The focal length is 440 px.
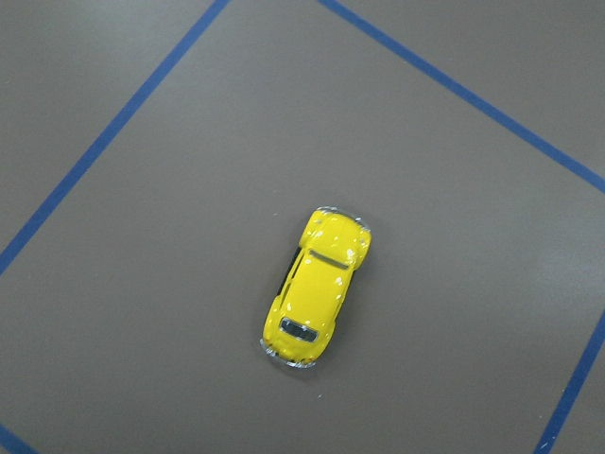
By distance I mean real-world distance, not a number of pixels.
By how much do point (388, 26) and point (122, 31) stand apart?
0.709 ft

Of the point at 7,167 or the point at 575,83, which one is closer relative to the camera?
the point at 7,167

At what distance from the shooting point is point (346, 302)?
1.074 ft

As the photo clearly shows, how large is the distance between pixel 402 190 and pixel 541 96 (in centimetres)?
14.6

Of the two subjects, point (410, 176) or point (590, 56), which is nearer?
point (410, 176)

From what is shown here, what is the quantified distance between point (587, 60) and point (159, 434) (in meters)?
0.45

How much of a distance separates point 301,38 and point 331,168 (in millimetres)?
113

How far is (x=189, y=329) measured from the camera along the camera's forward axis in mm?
317

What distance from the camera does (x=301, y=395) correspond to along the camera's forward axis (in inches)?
12.41

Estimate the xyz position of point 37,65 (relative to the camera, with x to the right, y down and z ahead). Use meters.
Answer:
(-0.207, -0.127, 0.341)

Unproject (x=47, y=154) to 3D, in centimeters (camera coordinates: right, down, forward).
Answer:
(-19.2, -5.6, 32.9)

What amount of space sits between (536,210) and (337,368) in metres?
0.20

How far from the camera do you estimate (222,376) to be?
31.4 cm

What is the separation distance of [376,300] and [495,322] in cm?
9.3

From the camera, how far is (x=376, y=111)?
0.35m

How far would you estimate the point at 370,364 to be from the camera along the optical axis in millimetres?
322

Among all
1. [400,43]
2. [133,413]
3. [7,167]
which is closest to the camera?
[133,413]

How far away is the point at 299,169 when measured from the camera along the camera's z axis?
0.34 meters

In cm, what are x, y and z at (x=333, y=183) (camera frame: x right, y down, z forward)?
(2.4, -3.6, 34.2)

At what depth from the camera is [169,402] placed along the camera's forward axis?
30.8 cm

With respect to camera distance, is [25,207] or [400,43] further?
[400,43]

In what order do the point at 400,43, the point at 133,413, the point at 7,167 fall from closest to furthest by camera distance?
the point at 133,413, the point at 7,167, the point at 400,43

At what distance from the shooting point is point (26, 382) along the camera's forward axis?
0.992 ft
